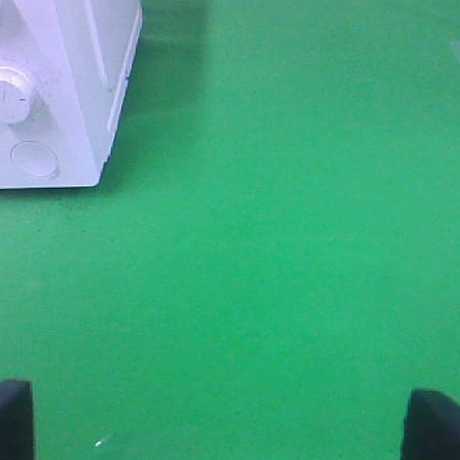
**Question:** With the picture turned half a revolution, where would the round button at (34, 159) lie relative to the gripper, right or left?
**Answer:** right

**Question:** If grasping right here misses the round button at (34, 159), was the gripper too far to the right or left in the camera view?
**Answer:** right

